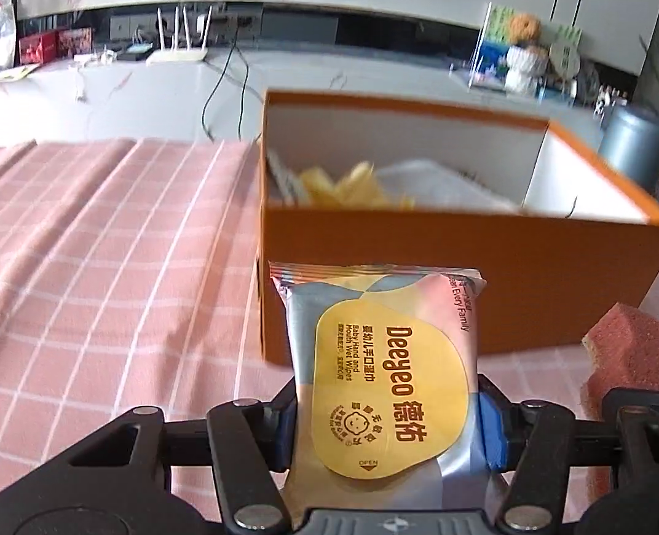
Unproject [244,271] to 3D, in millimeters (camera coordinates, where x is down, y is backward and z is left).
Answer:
(3, -366, 69)

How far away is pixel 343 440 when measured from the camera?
0.378ft

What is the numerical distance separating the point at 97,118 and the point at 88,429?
4.807 feet

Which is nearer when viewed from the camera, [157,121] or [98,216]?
[98,216]

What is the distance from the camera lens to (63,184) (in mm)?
459

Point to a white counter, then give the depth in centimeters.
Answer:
[146,91], 134.7 centimeters

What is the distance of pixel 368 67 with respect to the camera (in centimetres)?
142.7

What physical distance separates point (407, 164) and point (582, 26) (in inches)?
61.45

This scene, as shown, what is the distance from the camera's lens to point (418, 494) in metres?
0.11

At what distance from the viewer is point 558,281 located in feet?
0.90

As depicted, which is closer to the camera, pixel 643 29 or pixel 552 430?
pixel 552 430

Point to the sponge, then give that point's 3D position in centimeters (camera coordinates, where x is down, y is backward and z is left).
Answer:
(647, 355), at (4.1, -17.3, -14.5)

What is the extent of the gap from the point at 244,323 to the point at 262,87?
47.87 inches

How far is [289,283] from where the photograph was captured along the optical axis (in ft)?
0.52

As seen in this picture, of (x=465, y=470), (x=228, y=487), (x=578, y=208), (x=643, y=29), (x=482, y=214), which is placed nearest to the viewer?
(x=228, y=487)

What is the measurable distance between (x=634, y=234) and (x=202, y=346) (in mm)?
301

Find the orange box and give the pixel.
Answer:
(454,257)

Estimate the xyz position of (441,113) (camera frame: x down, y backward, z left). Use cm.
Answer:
(-14.9, -41.5, -10.4)

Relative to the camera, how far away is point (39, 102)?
133.0cm

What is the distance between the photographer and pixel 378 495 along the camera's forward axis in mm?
107
